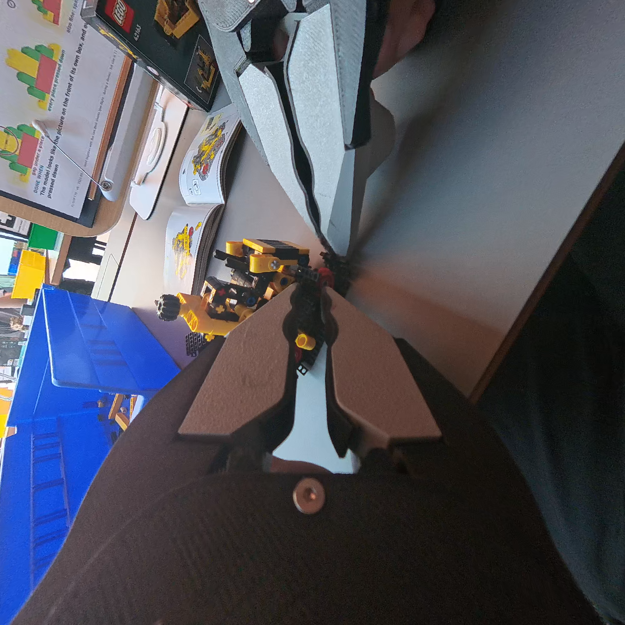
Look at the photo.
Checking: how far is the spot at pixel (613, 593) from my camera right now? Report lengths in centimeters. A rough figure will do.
17 centimeters
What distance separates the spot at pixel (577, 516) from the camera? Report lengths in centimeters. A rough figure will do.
18 centimeters
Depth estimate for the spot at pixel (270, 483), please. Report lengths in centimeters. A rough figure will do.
5 centimeters
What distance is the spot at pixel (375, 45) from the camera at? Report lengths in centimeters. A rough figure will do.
9 centimeters
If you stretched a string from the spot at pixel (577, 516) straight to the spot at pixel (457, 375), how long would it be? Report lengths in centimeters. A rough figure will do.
18 centimeters
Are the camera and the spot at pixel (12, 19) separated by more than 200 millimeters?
yes
